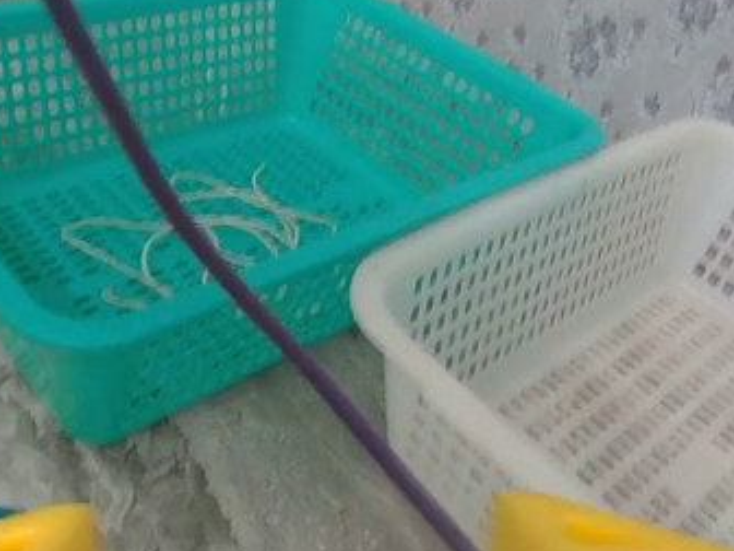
(1) How far is the spot at 560,340 from me, looking through this camera? Report lengths in metres. Just the number.
Solution: 0.497
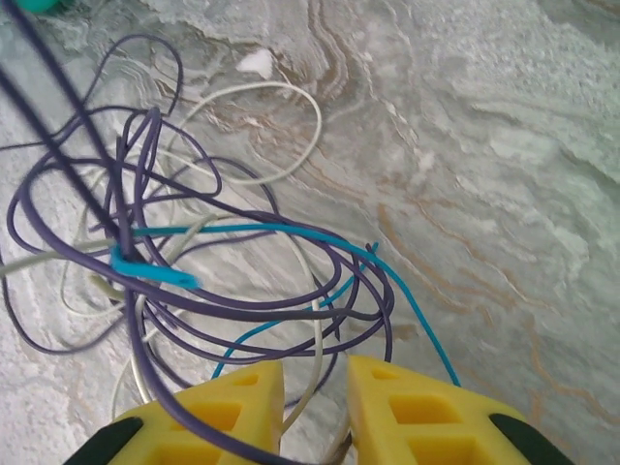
(2) How far is the spot at 445,249 from me, looking through this camera? Report lengths in metres. Just the number.
Solution: 0.143
